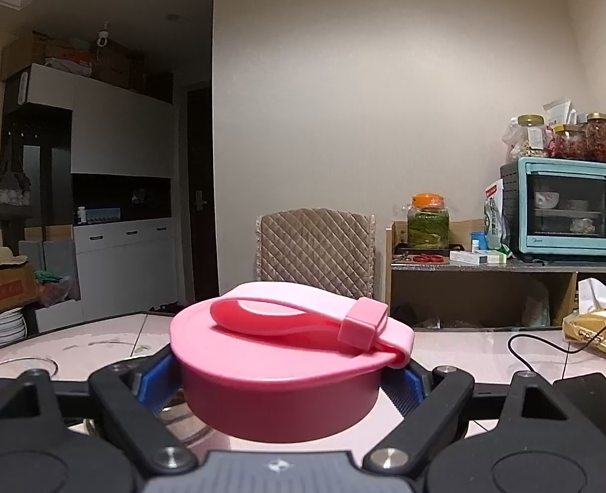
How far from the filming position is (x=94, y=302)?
220.2 cm

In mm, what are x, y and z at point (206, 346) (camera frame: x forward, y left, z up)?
(116, 31, -33)

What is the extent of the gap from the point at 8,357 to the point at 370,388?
62.2 cm

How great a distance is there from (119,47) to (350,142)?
2091 mm

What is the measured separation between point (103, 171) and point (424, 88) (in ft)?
7.027

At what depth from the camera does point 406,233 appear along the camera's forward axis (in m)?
1.241

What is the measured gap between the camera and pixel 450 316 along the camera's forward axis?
4.098ft

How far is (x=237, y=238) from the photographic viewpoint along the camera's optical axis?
1.531 metres

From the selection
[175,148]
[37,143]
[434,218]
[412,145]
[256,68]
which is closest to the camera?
[434,218]

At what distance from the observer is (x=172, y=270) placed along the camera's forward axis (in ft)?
10.171

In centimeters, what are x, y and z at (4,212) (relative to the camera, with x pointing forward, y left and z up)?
(174.0, 183.0, 23.5)

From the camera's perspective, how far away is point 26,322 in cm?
170.9

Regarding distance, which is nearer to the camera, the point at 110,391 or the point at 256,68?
the point at 110,391

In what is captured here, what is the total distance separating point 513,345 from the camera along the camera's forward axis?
0.504 meters

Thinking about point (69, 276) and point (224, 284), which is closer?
point (224, 284)

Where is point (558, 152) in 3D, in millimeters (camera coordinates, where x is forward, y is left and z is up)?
(925, -797, 298)

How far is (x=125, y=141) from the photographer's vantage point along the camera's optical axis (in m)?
2.491

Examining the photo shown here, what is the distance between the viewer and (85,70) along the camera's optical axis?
2016 millimetres

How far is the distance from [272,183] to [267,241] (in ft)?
0.897

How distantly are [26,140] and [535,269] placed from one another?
2787mm

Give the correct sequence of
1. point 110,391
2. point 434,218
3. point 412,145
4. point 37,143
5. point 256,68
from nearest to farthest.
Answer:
point 110,391 → point 434,218 → point 412,145 → point 256,68 → point 37,143

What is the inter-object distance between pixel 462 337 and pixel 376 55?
114.5 centimetres

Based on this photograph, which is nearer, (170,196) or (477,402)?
(477,402)
